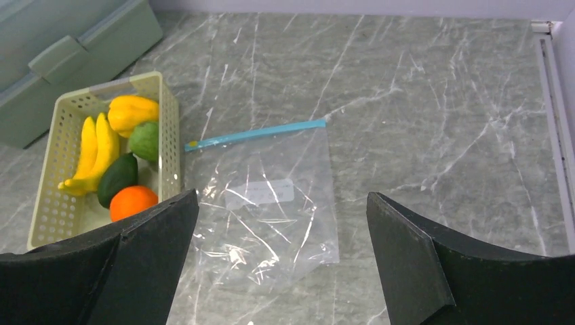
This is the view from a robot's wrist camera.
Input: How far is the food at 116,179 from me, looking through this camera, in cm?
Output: It's about 48.8 centimetres away.
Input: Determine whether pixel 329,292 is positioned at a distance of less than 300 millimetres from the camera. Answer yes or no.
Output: no
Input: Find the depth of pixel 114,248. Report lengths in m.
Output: Approximately 0.081 metres.
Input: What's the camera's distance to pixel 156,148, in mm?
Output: It's roughly 508 millimetres from the lens.
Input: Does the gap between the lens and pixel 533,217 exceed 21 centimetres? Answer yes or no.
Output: yes
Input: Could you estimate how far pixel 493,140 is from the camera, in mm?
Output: It's 487 millimetres away.
